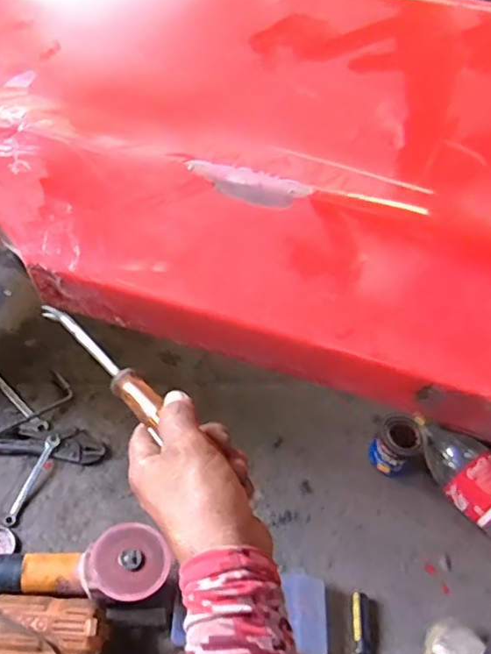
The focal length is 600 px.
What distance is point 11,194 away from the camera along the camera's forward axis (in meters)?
0.51

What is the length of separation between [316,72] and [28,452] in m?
0.71

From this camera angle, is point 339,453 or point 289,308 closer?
point 289,308

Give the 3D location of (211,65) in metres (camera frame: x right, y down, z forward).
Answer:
(-0.028, -0.198, 0.496)

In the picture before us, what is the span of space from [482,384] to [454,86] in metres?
0.21

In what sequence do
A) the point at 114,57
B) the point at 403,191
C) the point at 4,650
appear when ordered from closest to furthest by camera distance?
the point at 403,191 < the point at 114,57 < the point at 4,650

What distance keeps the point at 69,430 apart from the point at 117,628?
13.74 inches

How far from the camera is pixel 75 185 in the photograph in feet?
1.61

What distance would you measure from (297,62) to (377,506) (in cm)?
69.6

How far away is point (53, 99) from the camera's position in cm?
50.5

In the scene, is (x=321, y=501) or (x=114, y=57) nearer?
(x=114, y=57)

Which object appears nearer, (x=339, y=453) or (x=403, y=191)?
(x=403, y=191)

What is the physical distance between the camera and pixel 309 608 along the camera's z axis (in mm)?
816

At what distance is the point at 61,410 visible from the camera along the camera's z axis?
3.283 feet

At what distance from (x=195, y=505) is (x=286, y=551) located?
24.54 inches

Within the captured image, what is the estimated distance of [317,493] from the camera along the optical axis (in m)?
0.97

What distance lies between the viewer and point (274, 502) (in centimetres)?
94.7

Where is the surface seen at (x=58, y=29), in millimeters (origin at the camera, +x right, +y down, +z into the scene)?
(-154, -239, 517)

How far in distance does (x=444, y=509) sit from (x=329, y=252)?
0.66 metres

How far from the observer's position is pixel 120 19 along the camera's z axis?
51.2 centimetres

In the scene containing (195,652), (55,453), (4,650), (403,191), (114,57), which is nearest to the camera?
(195,652)

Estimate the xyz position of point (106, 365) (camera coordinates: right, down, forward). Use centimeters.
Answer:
(-10.4, 2.9, 44.2)

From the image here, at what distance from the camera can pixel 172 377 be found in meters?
1.01
